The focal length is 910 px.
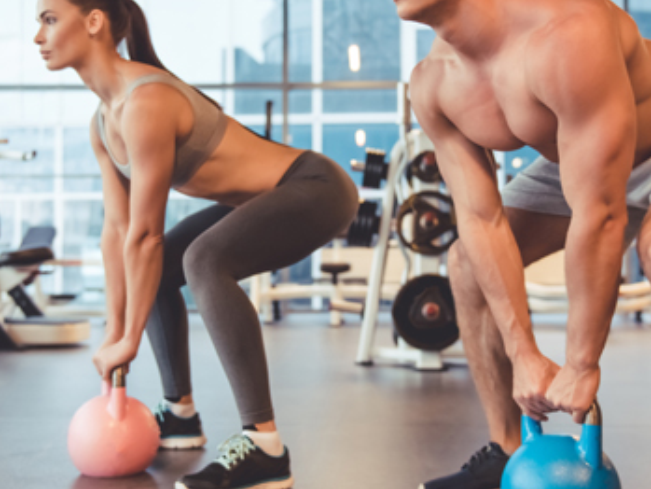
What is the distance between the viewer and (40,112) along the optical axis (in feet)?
28.8

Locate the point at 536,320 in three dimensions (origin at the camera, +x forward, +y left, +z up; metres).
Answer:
(7.84, -1.80, -0.65)

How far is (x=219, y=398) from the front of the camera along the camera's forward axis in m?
3.31

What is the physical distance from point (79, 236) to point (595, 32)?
7958 millimetres

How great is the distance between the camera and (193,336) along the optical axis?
19.2 feet

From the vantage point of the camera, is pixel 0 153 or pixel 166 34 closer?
pixel 0 153

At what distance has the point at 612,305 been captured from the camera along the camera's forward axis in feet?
4.73

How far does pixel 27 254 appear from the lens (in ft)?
17.8

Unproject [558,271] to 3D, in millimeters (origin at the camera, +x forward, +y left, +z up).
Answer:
(6806, -1734, -200)

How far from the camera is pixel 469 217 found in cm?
168

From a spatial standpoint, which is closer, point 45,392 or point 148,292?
point 148,292

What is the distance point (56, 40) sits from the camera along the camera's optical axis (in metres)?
2.02

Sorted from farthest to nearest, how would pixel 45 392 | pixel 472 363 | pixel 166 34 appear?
pixel 166 34, pixel 45 392, pixel 472 363

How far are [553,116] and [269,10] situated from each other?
301 inches

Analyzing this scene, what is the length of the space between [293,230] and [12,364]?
2.83m

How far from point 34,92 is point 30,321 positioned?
162 inches

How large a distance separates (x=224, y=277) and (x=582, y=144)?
0.88 meters

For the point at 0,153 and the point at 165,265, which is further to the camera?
the point at 0,153

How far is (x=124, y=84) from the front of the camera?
2052 mm

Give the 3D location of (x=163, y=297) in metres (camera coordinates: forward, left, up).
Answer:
(2.38, 0.42, -0.14)

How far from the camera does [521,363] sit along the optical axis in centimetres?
151

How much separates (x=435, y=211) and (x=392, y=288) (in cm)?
154

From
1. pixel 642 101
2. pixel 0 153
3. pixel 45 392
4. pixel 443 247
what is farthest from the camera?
pixel 0 153
